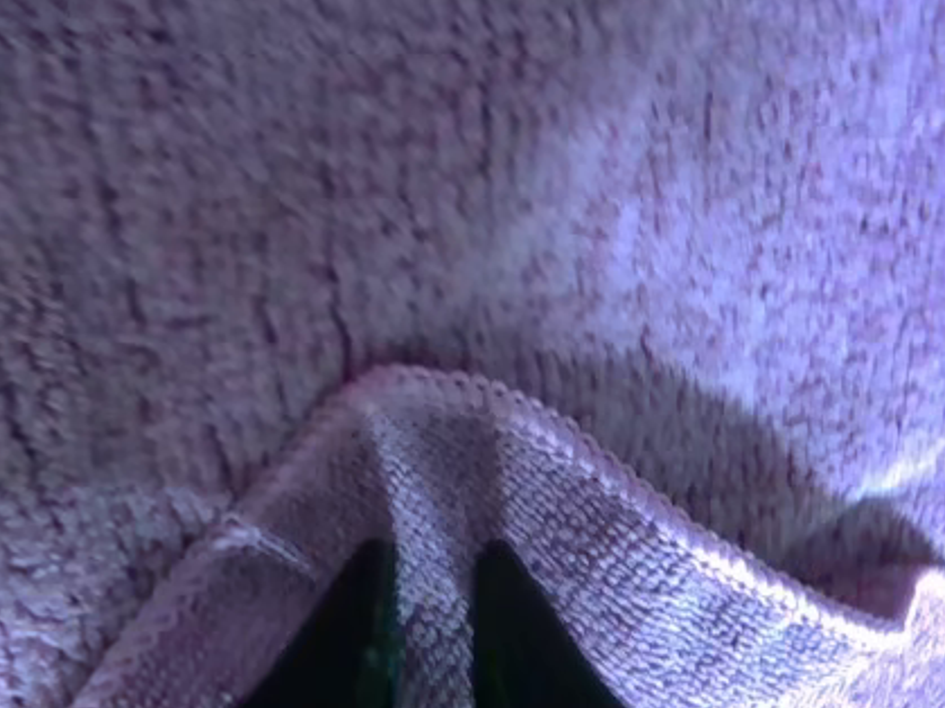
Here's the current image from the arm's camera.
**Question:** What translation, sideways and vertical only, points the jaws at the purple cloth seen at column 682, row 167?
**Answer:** Right: 32 millimeters / up: 49 millimeters.

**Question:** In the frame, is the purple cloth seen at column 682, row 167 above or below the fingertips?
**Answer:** Above.

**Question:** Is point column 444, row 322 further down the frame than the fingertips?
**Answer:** No.

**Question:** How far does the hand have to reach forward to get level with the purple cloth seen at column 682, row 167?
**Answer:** About 18 millimeters.

